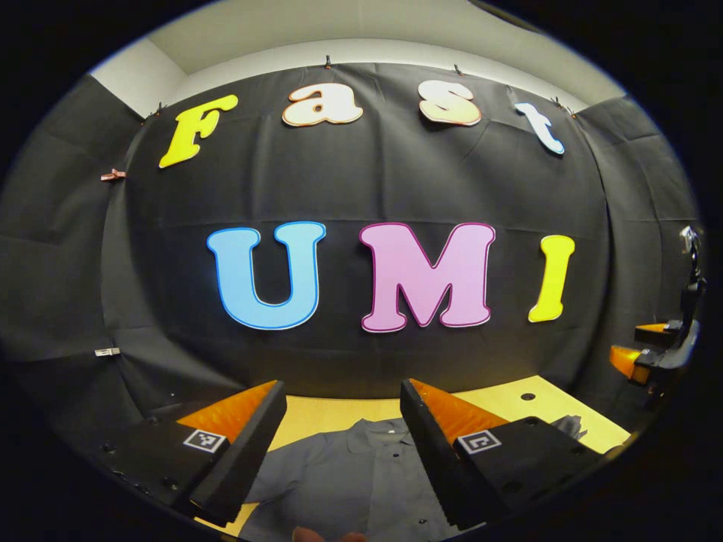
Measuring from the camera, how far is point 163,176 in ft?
1.766

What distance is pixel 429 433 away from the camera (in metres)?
0.079

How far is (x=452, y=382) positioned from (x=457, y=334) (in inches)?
7.84

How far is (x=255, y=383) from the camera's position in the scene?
0.682 m

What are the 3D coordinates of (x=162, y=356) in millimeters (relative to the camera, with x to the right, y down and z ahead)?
(-689, 337, 576)

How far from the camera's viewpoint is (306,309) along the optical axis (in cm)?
60.9

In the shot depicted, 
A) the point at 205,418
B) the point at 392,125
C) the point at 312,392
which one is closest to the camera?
the point at 205,418

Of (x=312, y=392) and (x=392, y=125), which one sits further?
(x=312, y=392)

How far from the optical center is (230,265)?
0.580 m

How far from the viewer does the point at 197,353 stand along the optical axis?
0.637 m

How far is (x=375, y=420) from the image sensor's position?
575 mm

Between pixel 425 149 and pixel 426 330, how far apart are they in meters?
0.562

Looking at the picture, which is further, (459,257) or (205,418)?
(459,257)

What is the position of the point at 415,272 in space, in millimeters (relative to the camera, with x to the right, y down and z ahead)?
(136, 5, 596)

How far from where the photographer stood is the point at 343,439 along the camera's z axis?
474 mm

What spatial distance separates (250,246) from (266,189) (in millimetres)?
178

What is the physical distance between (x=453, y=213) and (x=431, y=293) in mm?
243

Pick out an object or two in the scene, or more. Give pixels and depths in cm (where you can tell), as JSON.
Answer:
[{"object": "grey garment", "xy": [346, 474]}, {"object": "light wooden table", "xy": [330, 412], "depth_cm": 61.8}]
